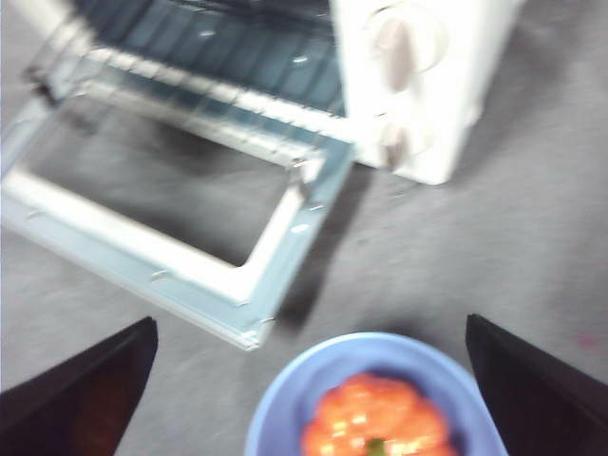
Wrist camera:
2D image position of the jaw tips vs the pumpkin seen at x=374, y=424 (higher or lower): higher
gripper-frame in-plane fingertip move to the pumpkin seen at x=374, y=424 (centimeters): right by 3.2, then down by 10.5
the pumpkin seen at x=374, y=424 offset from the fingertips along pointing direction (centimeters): 6.8
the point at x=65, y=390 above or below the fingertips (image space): below
